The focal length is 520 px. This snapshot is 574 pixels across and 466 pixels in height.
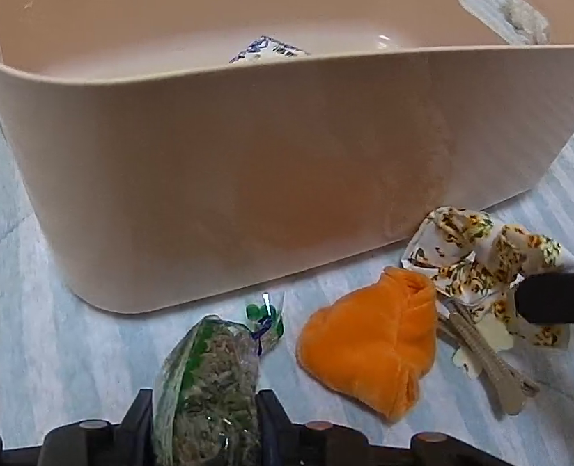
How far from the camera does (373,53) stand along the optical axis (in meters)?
0.12

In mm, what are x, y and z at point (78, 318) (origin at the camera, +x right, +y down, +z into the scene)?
(-79, 32, 184)

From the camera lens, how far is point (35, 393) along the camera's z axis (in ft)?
0.53

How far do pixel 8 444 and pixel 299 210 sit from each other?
0.13 metres

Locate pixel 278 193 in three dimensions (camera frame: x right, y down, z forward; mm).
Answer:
(-3, -12, 156)

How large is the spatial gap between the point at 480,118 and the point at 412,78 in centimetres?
5.1

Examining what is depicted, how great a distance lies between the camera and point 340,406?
0.19 metres

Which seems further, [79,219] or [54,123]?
[79,219]

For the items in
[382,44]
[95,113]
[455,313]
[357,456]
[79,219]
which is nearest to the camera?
[357,456]

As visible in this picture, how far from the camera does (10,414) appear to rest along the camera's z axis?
154mm

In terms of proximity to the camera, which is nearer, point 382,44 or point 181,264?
point 181,264

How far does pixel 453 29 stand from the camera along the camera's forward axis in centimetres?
33.0

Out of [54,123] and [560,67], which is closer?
[54,123]

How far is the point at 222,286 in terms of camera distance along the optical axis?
0.19 metres

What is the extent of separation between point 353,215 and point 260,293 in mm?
50

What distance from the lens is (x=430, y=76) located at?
0.459 feet

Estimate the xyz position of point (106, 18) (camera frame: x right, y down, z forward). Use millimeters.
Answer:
(-101, -128, 273)

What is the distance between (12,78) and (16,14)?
0.561 ft

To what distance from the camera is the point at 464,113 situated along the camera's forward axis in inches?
6.56

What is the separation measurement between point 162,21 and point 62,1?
65 mm

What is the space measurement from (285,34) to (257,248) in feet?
0.70

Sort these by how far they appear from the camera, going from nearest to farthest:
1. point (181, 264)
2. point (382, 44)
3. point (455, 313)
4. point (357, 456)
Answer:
point (357, 456) → point (181, 264) → point (455, 313) → point (382, 44)

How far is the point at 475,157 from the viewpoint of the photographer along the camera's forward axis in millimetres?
200
